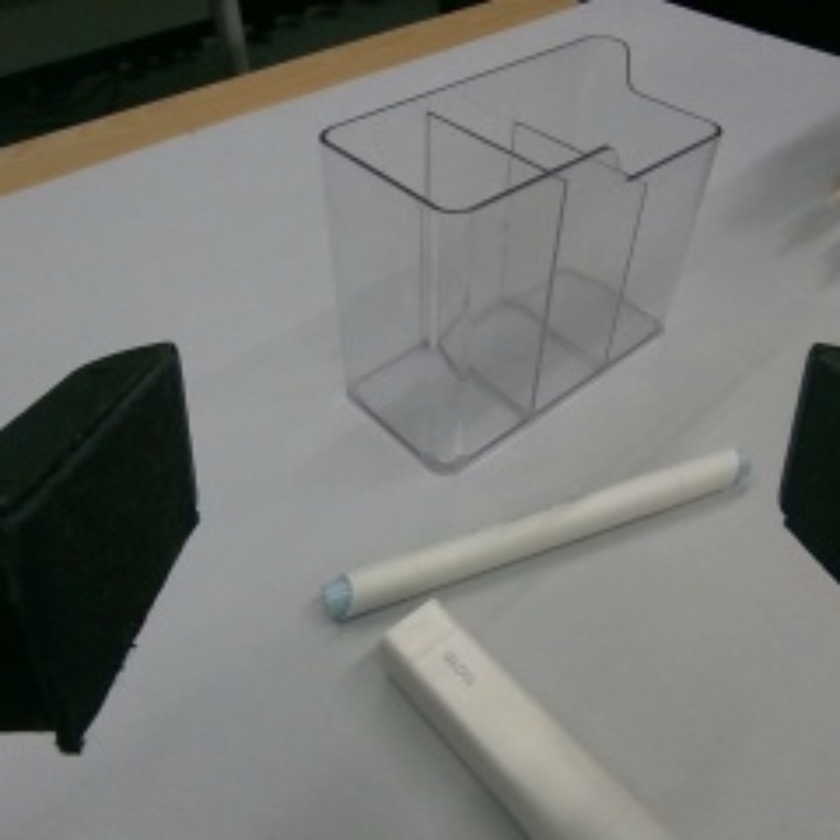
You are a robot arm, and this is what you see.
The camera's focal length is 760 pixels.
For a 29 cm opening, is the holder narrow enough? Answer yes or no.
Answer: Yes.
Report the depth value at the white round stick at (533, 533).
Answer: 23.5 cm.
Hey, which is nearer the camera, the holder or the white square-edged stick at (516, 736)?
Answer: The white square-edged stick.
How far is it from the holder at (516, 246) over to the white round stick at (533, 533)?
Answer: 8.7 cm.
